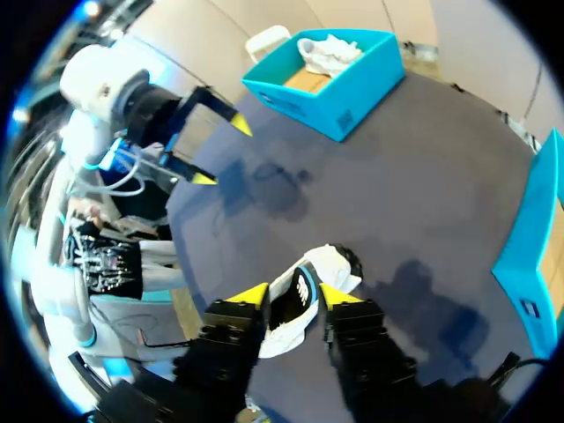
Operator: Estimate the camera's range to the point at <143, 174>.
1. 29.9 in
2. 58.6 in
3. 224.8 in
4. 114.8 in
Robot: 2
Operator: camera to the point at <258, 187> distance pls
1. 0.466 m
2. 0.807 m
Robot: 1
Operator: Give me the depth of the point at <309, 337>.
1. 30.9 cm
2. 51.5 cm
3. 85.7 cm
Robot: 1
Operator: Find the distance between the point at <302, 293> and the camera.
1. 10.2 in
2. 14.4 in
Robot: 1
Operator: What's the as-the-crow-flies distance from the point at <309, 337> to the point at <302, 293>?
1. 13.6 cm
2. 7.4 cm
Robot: 1
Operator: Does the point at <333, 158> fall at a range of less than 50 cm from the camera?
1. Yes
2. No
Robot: 1
